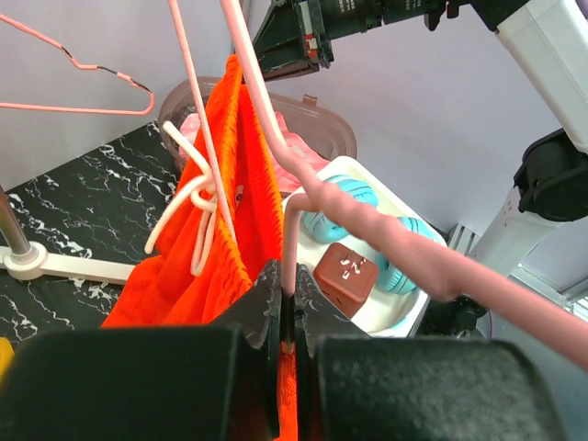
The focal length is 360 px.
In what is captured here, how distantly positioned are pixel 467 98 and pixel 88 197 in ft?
2.57

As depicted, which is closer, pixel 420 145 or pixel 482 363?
pixel 482 363

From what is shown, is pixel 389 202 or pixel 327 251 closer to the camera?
pixel 327 251

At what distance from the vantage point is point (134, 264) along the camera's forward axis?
62.2 centimetres

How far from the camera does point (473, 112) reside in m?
0.74

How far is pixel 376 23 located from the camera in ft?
1.10

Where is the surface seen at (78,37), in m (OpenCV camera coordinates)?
(-0.366, -0.315, 0.597)

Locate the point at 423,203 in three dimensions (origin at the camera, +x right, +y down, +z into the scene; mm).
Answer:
(332, -53, 928)

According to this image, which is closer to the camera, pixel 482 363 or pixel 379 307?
pixel 482 363

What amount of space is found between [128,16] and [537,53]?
662mm

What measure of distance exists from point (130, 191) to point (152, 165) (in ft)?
0.28

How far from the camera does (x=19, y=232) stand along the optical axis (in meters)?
0.51

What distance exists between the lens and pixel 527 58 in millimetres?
325

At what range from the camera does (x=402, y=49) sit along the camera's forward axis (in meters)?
0.75

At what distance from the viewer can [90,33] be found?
0.61m

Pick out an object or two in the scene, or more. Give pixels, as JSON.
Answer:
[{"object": "pink hanger", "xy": [367, 220]}]

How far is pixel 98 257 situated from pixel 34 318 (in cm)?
12.9

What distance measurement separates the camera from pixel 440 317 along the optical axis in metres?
0.65
